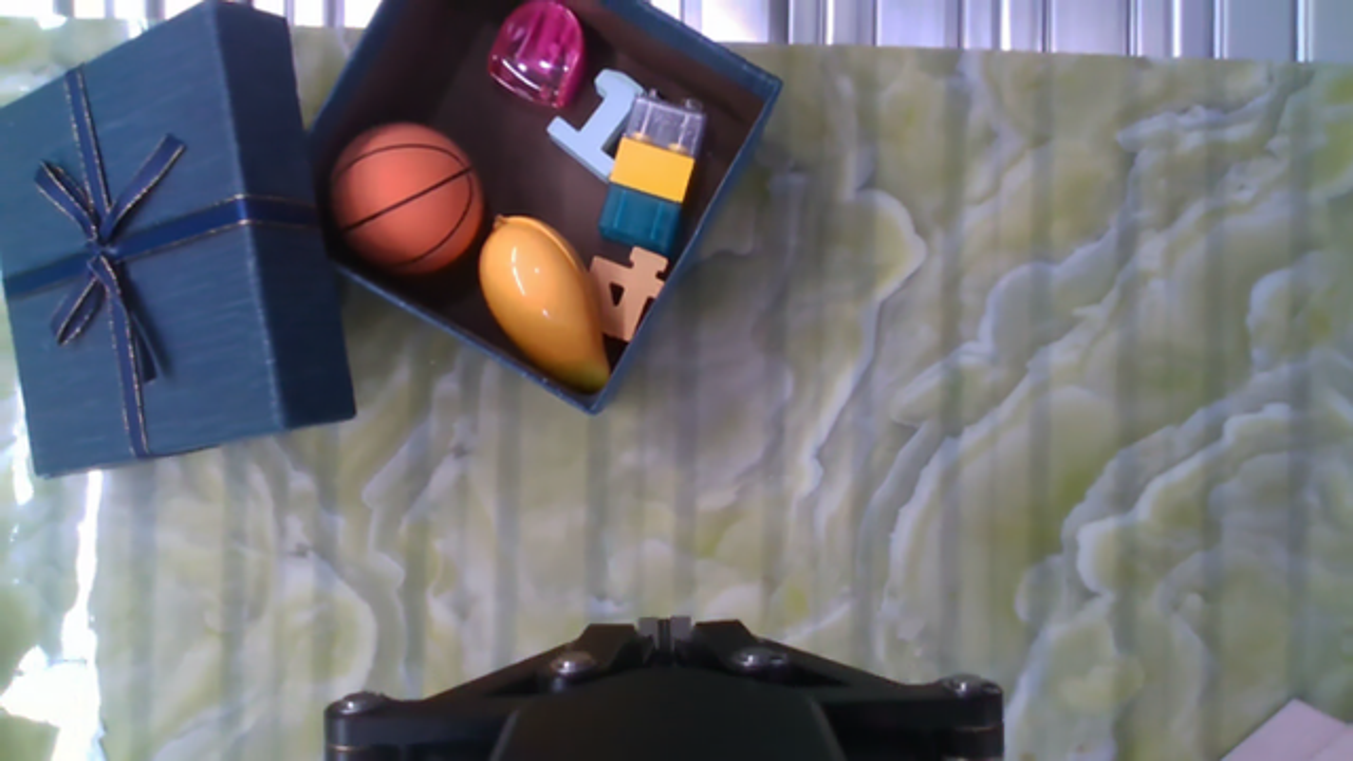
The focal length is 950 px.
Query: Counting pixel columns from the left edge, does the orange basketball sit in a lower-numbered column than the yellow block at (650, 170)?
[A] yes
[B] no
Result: [A] yes
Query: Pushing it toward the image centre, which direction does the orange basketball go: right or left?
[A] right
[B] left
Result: [A] right
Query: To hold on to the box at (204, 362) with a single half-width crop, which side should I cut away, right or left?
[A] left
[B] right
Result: [B] right
